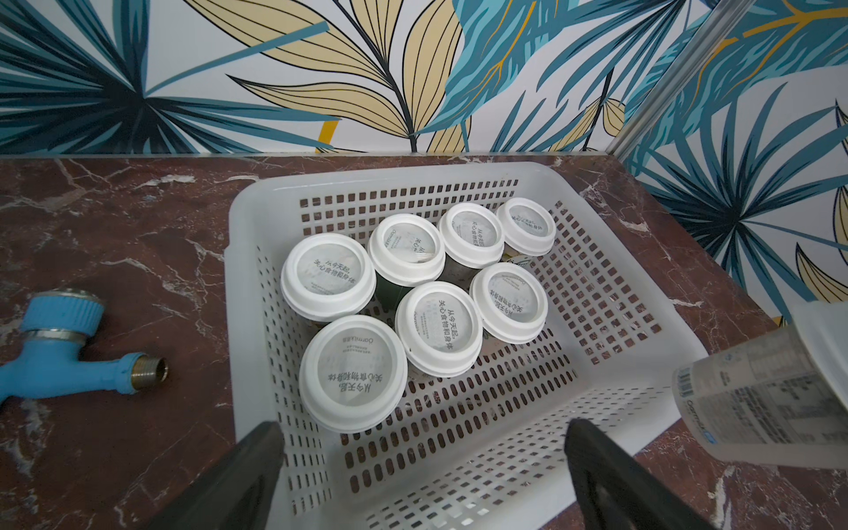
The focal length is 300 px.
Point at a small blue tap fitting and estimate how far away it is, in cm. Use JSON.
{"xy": [75, 321], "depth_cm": 22.0}
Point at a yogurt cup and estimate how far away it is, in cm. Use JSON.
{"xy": [354, 359], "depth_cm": 20.7}
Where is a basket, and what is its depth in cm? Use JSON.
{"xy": [460, 462], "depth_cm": 24.7}
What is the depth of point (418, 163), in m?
0.477
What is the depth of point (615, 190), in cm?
60.2
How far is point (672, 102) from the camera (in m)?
0.628
